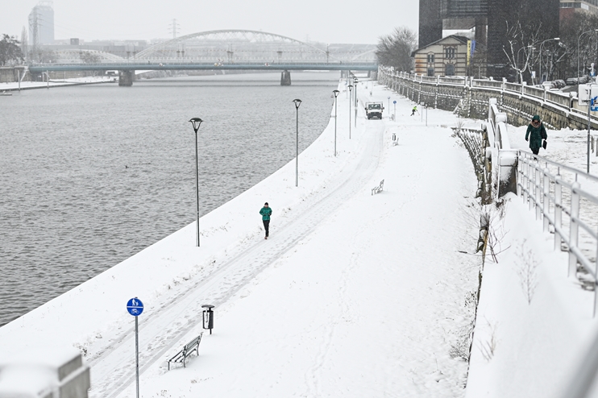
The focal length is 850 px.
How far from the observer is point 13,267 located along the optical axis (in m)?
33.9

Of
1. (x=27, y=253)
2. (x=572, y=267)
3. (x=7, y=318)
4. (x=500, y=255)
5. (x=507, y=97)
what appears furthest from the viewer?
(x=507, y=97)

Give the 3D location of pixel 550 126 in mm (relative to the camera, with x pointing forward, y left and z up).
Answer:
(51917, -15042, 4365)

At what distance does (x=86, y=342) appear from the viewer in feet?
75.2

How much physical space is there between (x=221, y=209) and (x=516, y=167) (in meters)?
26.8

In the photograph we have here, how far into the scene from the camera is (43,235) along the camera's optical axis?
40123mm

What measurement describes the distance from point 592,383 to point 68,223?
42309mm

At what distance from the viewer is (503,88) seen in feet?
245

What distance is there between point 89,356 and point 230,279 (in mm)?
7725

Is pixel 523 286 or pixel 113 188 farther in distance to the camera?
pixel 113 188

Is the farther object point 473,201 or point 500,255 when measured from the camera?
point 473,201

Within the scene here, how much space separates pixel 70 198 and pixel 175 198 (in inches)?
257

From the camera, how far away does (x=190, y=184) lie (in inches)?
2172

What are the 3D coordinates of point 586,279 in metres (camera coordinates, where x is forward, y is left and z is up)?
(9.24, -3.07, -0.86)

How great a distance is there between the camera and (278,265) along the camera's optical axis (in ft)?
98.5

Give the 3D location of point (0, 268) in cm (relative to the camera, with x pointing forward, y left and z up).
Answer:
(3379, 1195, -279)

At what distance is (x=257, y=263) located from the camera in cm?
3102

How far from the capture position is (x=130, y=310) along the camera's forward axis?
63.6 ft

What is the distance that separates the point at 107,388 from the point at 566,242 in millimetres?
12815

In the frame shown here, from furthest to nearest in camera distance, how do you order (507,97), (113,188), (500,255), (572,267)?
(507,97), (113,188), (500,255), (572,267)

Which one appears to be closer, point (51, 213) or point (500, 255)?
point (500, 255)

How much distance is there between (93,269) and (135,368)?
1460 cm

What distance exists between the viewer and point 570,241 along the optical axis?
365 inches
